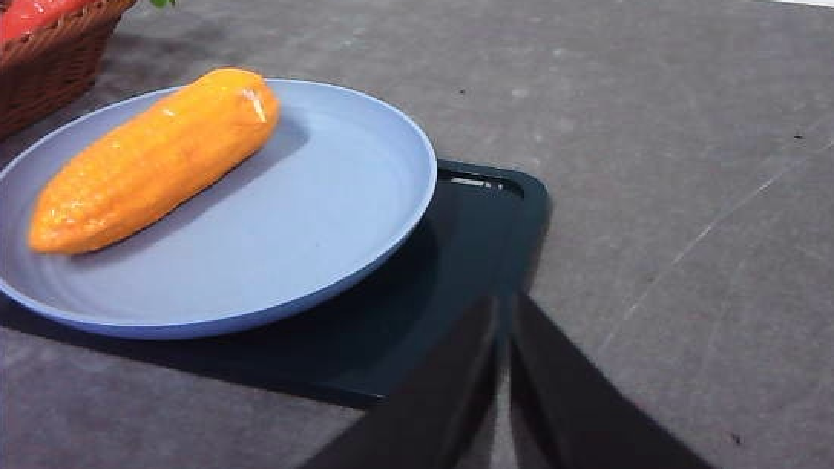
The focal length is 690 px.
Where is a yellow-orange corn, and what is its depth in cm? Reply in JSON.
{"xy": [155, 160], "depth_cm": 31.3}
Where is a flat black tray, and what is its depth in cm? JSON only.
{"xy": [459, 272], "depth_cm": 32.0}
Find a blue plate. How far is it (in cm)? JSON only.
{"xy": [321, 226], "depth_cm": 33.7}
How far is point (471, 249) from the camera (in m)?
0.335
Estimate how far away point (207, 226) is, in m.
0.332
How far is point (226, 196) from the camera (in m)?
0.351
